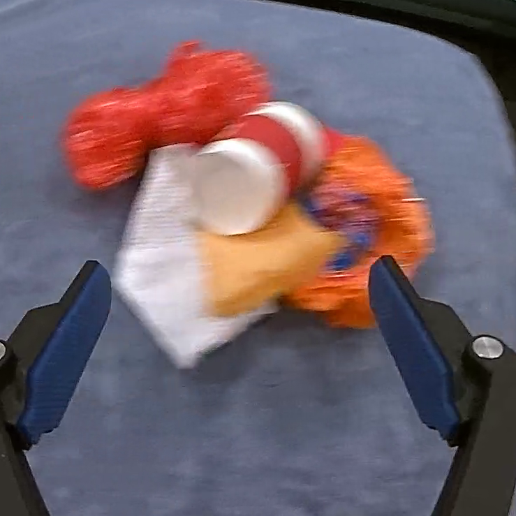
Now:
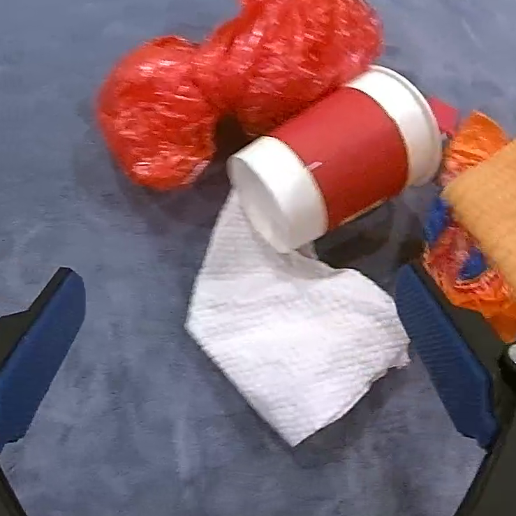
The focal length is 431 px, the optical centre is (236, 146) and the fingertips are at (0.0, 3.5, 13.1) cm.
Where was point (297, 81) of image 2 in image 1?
[198, 119]
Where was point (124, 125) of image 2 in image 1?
[80, 149]
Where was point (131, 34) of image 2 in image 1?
[96, 84]
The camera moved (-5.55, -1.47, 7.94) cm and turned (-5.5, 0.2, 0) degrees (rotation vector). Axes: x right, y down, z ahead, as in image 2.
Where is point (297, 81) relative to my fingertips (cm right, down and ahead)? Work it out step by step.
Same point in image 1: (198, 119)
Lens distortion: small
Without the rotation = (198, 119) rotated by (5.5, -0.2, 0) degrees = (196, 77)
Disparity in x = 196 - 297 = -101 px
Pixels from centre = 196 - 236 = -40 px
Depth = (focal length * move right - pixels from centre * move ahead) / disparity = (431 * (-5.55) - (-40) * 7.94) / (-101) = (-2392.05 - (-317.6)) / (-101) = -2074.45 / (-101) = 20.5 cm
Right of the camera = (x - centre x) * depth / focal length = (297 - 236) * 20.5 / 431 = 2.9 cm
Down from the camera = (y - centre y) * depth / focal length = (81 - 146) * 20.5 / 431 = -3.1 cm
From the fingertips = (right, down, depth) - fingertips = (2.9, -3.1, 20.5) - (0.0, 3.5, 13.1) = (2.9, -6.6, 7.4) cm
Is that point where the fingertips would close? no
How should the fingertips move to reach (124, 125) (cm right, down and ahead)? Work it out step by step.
Same point in image 1: (80, 149)
Lens distortion: too large to triangulate
Estimated depth ~ 20.8 cm
Right of the camera = (x - centre x) * depth / focal length = (124 - 236) * 20.8 / 431 = -5.4 cm
Down from the camera = (y - centre y) * depth / focal length = (125 - 146) * 20.8 / 431 = -1.0 cm
From the fingertips = (right, down, depth) - fingertips = (-5.4, -1.0, 20.8) - (0.0, 3.5, 13.1) = (-5.4, -4.5, 7.7) cm
Is that point where the fingertips would close? no
